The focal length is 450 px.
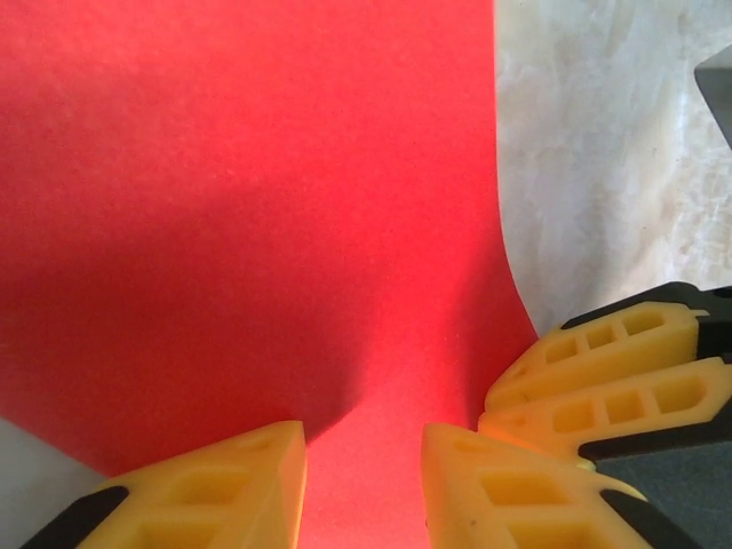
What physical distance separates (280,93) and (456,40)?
52mm

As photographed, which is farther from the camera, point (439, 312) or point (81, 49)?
point (439, 312)

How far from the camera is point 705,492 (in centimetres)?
8.0

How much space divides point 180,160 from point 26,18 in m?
0.025

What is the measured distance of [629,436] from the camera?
0.288ft

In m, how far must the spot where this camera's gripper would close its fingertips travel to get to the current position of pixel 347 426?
0.010

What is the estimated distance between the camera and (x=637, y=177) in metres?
0.190

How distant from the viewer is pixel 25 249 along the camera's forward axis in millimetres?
61

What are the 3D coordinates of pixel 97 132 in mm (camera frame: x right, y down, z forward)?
(-37, -21, 64)

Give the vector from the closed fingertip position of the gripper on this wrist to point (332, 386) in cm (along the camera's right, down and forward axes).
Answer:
(-0.7, -1.1, 0.5)

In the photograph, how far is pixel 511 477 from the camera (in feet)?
0.231

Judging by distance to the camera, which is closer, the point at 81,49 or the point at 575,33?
the point at 81,49

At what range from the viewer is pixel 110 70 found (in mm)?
64

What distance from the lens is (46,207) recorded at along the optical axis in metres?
0.061

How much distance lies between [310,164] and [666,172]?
201 millimetres

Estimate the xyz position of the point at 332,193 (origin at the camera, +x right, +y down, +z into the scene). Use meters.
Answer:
(-0.005, -0.017, 0.092)

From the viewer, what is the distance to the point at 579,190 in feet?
0.520

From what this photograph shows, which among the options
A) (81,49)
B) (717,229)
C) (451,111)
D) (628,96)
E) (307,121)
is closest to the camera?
(81,49)

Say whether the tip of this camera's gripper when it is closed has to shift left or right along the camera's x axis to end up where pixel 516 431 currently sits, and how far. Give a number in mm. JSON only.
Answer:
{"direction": "right", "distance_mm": 39}

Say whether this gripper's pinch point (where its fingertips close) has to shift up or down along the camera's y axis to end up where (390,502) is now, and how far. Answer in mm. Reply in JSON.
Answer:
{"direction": "down", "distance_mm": 24}

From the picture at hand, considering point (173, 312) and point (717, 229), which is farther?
point (717, 229)

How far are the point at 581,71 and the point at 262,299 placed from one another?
133 millimetres

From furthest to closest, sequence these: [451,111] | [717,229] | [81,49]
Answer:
[717,229], [451,111], [81,49]

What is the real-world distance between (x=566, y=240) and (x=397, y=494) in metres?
0.103

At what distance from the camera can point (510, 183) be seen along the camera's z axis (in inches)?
5.17

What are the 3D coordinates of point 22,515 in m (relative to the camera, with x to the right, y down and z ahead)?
(-0.050, 0.035, 0.066)
